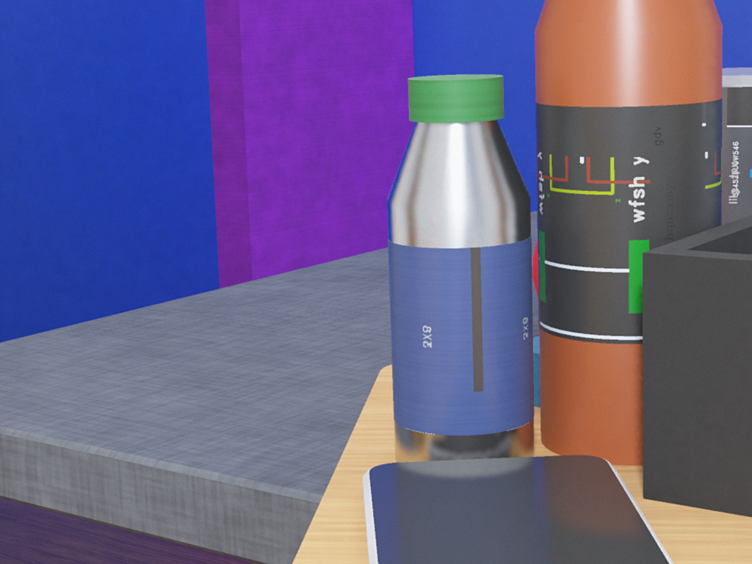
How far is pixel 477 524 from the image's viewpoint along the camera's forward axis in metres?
0.431

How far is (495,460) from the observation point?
488 millimetres

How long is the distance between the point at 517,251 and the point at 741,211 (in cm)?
27.8

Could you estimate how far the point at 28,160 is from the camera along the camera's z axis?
357.7 cm

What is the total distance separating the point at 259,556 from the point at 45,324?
10.556ft

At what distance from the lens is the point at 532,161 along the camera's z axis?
132.46 inches

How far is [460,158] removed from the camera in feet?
1.584

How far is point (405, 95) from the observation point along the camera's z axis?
313.0cm

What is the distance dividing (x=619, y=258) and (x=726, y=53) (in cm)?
286.7

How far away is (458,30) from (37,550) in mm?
1545

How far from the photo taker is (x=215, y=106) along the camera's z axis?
279.6 centimetres

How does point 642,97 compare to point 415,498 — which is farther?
point 642,97

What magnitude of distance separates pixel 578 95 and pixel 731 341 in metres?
0.094

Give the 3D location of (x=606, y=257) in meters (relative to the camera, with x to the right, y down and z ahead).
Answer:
(0.073, -0.008, 0.495)

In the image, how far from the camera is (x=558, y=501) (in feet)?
1.470

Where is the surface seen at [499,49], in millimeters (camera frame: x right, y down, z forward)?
(260, -492, 3334)

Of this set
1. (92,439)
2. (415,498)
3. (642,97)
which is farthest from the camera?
(92,439)

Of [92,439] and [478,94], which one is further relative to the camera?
[92,439]

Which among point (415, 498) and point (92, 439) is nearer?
point (415, 498)

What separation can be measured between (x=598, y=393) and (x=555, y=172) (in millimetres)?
72

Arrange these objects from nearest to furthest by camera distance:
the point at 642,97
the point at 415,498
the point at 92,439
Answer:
the point at 415,498 → the point at 642,97 → the point at 92,439

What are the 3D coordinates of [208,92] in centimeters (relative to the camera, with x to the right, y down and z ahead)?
(-37.0, -41.7, 346.9)

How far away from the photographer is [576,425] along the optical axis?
512 mm
